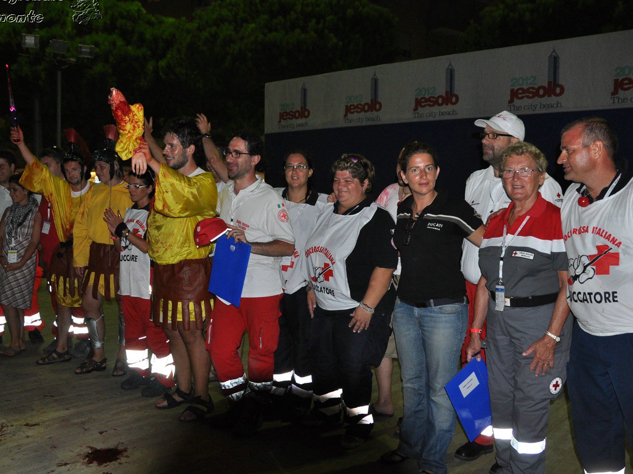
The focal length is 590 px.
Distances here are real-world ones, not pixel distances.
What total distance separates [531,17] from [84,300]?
22513 millimetres

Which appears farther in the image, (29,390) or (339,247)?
(29,390)

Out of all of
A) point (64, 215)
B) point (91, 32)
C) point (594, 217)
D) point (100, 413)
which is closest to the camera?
point (594, 217)

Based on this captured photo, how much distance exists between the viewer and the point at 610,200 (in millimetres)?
2928

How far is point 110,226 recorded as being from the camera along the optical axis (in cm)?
483

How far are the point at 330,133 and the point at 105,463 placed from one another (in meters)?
6.70

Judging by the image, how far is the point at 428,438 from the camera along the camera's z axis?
3.54m

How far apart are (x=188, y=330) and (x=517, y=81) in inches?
195

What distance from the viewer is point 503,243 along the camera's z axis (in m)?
3.24

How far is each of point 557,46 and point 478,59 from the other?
38.4 inches

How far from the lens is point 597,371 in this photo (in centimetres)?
302

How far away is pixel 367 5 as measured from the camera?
80.7ft

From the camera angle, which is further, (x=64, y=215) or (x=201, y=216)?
(x=64, y=215)

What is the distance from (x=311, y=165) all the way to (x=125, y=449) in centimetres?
249

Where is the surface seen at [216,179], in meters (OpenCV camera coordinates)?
(-0.92, -0.53, 5.35)

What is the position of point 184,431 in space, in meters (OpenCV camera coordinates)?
(-0.97, 1.42, 4.22)

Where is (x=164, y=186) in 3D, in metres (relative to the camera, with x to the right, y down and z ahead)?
(-1.03, -0.34, 3.92)

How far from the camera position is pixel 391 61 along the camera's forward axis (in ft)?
82.9

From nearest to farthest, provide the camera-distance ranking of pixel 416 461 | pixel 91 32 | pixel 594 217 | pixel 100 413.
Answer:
pixel 594 217, pixel 416 461, pixel 100 413, pixel 91 32

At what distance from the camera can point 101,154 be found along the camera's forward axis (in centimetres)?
521

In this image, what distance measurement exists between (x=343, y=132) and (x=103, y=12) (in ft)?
53.4

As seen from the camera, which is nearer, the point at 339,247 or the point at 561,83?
the point at 339,247

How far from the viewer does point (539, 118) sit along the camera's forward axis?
6.84 m
